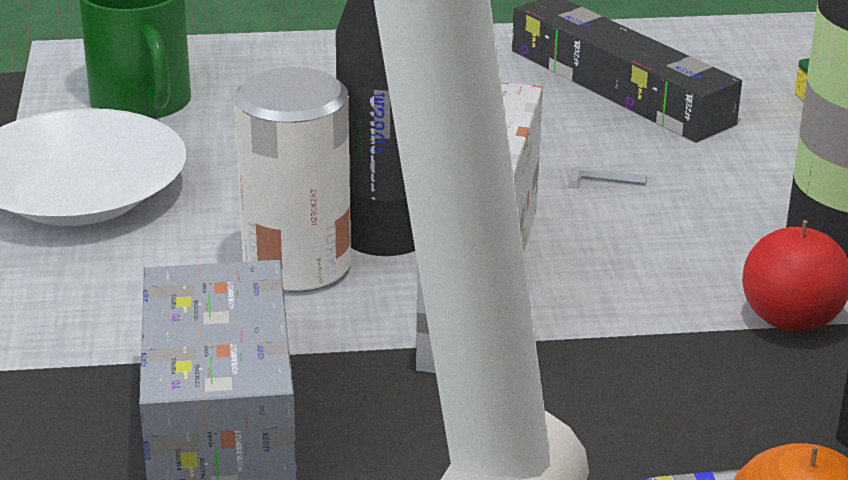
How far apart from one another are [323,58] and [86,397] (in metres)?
0.444

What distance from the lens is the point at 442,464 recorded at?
884 mm

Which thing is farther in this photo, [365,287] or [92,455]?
[365,287]

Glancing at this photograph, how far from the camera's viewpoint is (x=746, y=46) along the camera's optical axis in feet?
4.343

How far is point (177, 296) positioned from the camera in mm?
903

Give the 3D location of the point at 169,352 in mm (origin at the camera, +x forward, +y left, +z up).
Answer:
(860, 129, -57)

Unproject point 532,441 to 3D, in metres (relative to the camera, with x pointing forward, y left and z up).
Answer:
(0.659, -0.042, -0.078)

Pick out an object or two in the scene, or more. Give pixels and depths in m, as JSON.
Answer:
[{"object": "hex key", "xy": [604, 176], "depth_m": 1.137}, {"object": "mug", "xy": [136, 55], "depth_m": 1.181}]

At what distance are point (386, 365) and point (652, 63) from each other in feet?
1.212

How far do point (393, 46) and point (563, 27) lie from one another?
69.4 centimetres

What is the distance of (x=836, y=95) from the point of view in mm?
1000

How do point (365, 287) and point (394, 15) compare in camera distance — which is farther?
point (365, 287)

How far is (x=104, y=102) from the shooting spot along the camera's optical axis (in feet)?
3.958

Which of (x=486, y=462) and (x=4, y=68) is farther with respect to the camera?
(x=4, y=68)

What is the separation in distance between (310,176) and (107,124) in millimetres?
244

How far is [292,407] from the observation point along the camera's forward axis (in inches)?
32.93

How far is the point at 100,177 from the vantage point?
1.130 m

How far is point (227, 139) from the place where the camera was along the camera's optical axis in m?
1.185
